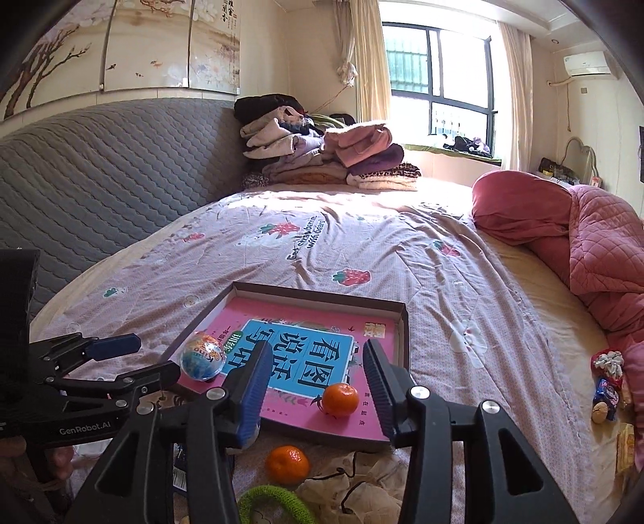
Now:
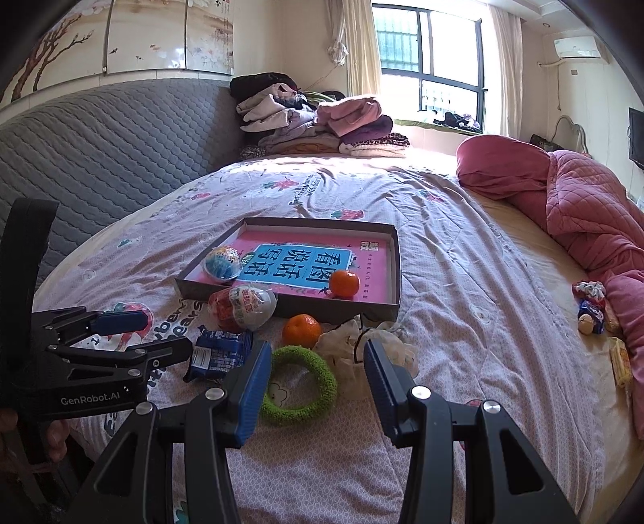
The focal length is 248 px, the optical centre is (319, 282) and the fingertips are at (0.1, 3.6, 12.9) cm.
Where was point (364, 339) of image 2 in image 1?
[353, 496]
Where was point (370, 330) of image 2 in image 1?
[363, 484]
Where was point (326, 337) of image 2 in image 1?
[312, 485]
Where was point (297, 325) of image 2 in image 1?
[281, 462]
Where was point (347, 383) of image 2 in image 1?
out of view
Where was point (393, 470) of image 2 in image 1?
out of view
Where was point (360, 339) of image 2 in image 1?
[349, 495]
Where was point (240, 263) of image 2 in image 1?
[223, 351]
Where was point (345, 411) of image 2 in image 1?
out of view
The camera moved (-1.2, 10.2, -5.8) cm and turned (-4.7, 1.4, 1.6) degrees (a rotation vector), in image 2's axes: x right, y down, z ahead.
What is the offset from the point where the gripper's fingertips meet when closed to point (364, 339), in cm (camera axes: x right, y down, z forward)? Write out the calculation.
Match in image 1: (353, 496)
Lens distortion: too large to triangulate
Estimated depth ≈ 20.7 cm
Right of the camera ≈ 3.8 cm
Down from the camera ≈ 5.0 cm
Offset = (right, down, depth) - fingertips = (3.8, 5.0, 20.7) - (0.1, 3.6, 12.9) = (3.7, 1.4, 7.8) cm
If I closed now, would that point be between the fingertips? no
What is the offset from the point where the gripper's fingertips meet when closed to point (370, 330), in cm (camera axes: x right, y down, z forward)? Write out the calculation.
Match in image 1: (363, 484)
Lens distortion: too large to triangulate
Estimated depth ≈ 21.2 cm
Right of the camera ≈ 4.5 cm
Down from the camera ≈ 4.3 cm
Offset = (right, down, depth) - fingertips = (4.5, 4.3, 21.2) - (0.1, 3.6, 12.9) = (4.4, 0.7, 8.3) cm
If I closed now, would that point be between the fingertips? no
